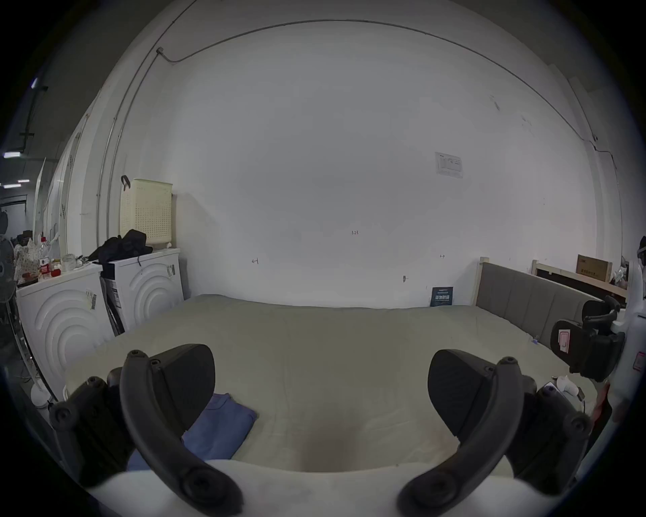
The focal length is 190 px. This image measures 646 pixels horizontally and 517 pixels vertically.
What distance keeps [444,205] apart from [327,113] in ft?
3.242

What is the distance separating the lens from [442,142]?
39.32 inches

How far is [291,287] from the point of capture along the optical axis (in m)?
1.207

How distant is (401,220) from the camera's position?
1.107 meters

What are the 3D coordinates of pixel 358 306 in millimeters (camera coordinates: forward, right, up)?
(1190, 227, -303)

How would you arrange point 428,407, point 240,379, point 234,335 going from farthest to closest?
point 234,335 > point 240,379 > point 428,407

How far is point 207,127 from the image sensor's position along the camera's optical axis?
108.0 centimetres

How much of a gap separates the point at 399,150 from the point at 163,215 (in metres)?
1.691

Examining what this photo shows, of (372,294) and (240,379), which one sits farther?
(372,294)

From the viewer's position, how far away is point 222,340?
0.690 meters

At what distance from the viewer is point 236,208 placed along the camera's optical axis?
1.163 meters

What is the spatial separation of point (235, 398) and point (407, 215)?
1233 mm

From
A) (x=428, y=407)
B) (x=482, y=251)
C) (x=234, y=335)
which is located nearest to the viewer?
(x=428, y=407)

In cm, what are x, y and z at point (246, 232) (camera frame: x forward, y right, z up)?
(118.1, -50.6, 17.9)

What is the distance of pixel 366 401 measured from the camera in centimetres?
42.9

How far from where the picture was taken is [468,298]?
1.129 metres

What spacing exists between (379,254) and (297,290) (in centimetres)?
56.0

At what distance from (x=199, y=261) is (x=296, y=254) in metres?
0.765

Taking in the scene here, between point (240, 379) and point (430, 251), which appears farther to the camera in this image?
point (430, 251)

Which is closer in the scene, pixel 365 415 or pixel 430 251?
pixel 365 415

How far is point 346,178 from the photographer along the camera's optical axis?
109.0cm

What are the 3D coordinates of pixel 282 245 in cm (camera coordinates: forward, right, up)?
(117.5, -25.7, 8.8)
